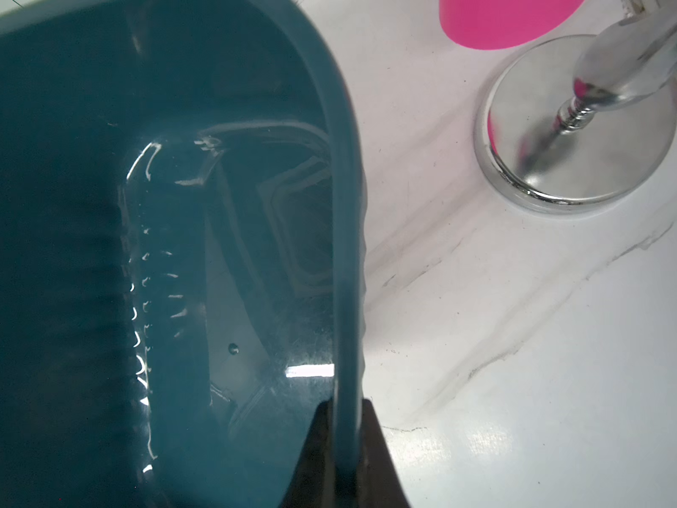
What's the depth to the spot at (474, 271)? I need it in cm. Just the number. 26.5
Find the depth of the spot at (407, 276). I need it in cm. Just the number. 28.0
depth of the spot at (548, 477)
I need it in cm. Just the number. 23.2
